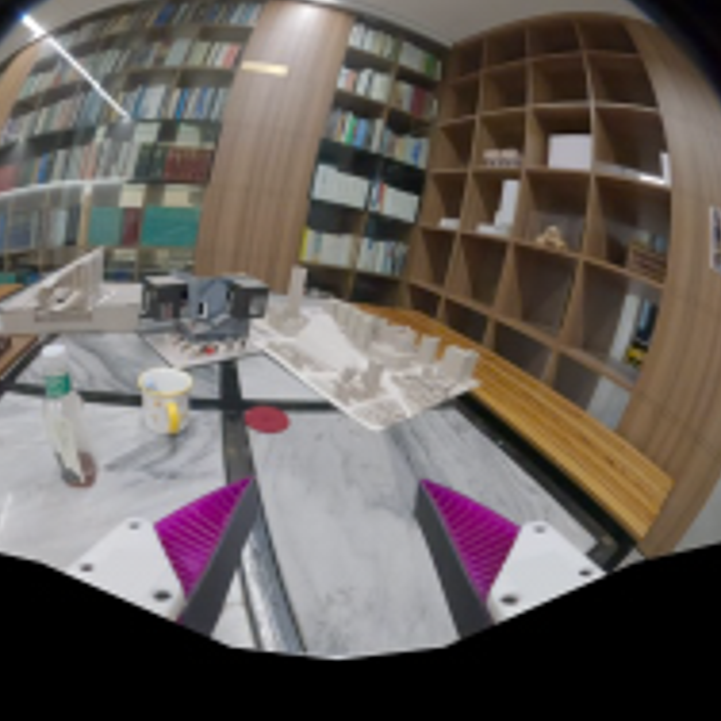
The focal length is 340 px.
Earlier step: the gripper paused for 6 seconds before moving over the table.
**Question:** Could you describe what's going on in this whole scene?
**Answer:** A two-fingered gripper with purple ribbed parts reaches over a marble-patterned table holding a bottle, a mug, a red disc and some architectural-looking models. Behind the table are shelves full of books, a wooden cubby unit with a few items in it, and a long wooden bench.

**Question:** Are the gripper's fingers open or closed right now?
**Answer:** The gripper is open, with a wide gap between its two fingers.

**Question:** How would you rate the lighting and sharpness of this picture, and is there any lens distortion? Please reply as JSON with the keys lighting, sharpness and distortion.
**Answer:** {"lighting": "bright indoor light", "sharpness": "somewhat soft", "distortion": "strong wide-angle curving"}

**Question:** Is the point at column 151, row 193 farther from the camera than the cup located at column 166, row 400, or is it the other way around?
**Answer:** the point at column 151, row 193

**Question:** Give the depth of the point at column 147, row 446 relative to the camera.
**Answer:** 0.463 m

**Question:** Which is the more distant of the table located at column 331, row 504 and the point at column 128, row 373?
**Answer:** the point at column 128, row 373

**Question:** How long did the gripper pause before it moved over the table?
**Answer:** 6 seconds

